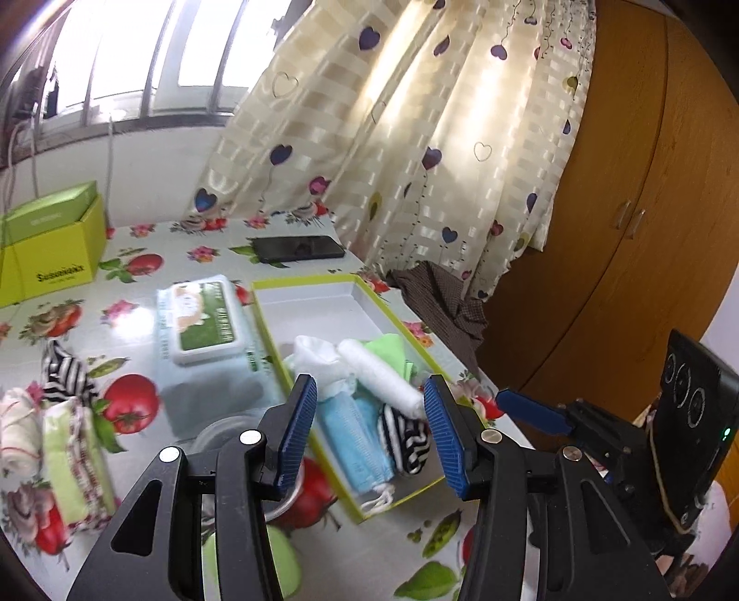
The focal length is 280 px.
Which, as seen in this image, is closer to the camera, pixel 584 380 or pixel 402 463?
pixel 402 463

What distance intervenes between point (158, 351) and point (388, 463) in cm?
20.0

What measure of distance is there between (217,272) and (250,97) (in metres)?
0.326

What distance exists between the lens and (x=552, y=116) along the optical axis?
1.797 feet

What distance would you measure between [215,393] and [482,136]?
29.97 inches

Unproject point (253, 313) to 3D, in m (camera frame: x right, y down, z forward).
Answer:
(-0.137, 0.003, 0.324)

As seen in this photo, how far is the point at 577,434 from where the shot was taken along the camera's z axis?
0.138 m

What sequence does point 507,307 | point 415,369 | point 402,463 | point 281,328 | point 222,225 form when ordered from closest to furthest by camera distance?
1. point 402,463
2. point 415,369
3. point 281,328
4. point 222,225
5. point 507,307

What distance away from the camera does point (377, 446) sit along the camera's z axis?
0.202m

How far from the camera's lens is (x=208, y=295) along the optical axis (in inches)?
9.03

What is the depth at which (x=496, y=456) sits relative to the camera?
2.64 inches

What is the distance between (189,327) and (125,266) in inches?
10.74

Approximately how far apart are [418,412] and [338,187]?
1.671ft

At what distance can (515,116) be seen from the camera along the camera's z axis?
514 millimetres

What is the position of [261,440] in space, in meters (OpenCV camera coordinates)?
(-0.032, 0.039, 0.074)

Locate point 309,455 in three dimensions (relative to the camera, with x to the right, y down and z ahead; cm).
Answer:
(-4.8, 12.1, 21.3)

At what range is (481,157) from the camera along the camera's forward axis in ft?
2.019

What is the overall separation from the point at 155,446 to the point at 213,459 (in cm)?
17.6

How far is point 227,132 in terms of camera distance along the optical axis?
1.297ft

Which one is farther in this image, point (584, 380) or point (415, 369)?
point (584, 380)

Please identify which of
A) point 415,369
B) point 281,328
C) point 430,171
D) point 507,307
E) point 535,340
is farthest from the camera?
point 507,307

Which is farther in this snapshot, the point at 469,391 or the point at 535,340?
the point at 535,340

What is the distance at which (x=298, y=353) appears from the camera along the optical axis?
0.752 feet
